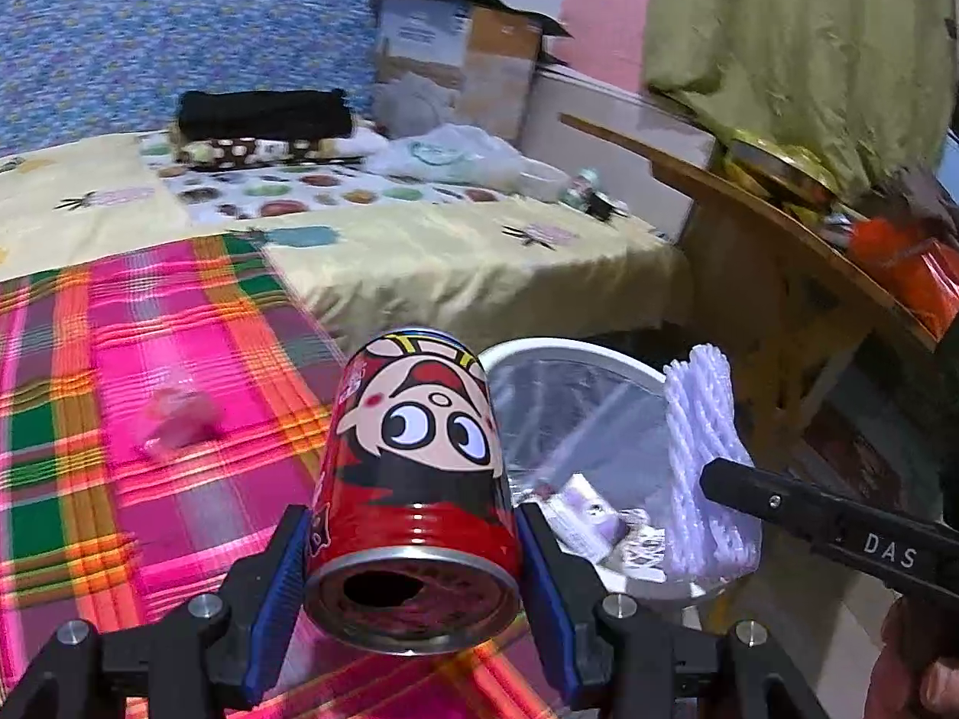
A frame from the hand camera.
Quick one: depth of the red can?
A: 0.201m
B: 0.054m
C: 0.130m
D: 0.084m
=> D: 0.084m
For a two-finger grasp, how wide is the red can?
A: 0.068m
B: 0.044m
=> B: 0.044m
